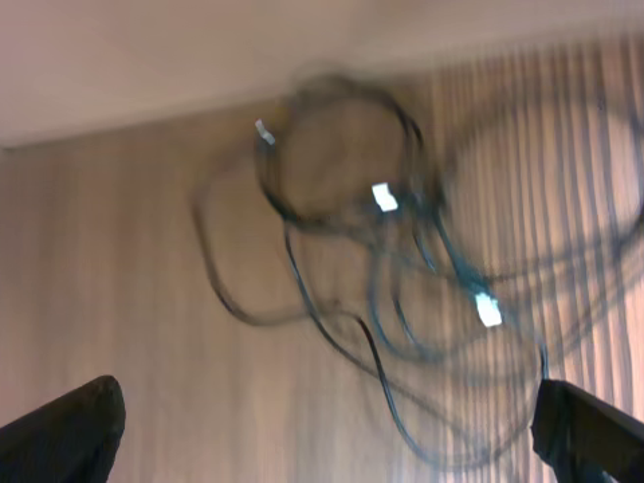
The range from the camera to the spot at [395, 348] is 30.8 cm.
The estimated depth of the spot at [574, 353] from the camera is 26.2 cm.
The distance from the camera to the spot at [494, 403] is 28.0 cm.
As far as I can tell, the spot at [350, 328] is 32.3 cm from the camera.
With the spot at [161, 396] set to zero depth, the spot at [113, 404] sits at -30.1 cm.
